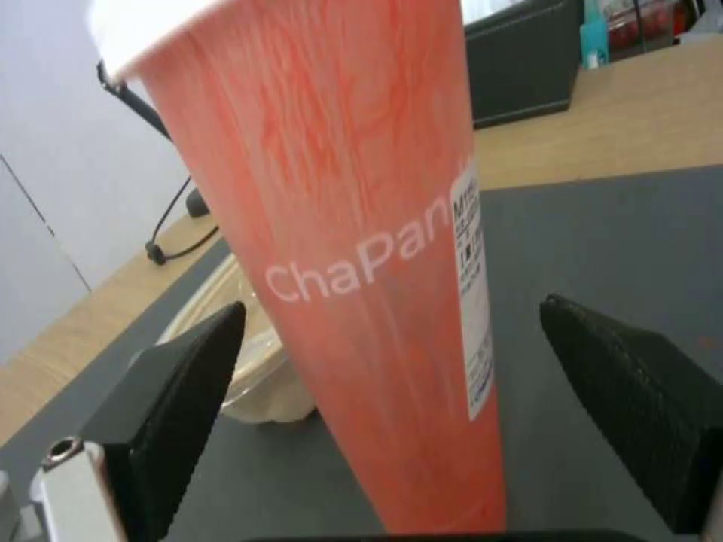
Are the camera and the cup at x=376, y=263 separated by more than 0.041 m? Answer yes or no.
Yes.

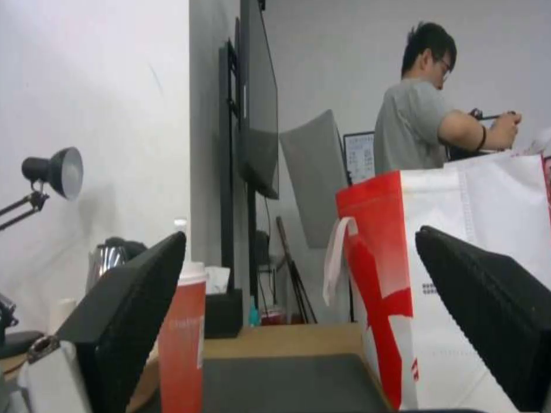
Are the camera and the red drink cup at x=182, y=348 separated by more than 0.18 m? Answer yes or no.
Yes.

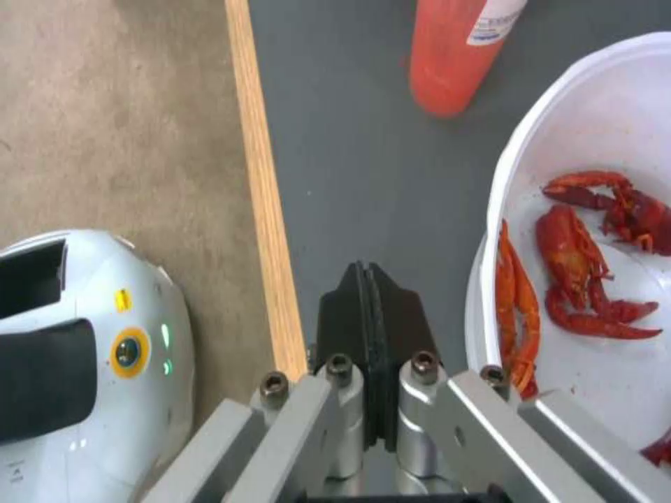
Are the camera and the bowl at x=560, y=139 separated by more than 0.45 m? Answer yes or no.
No.

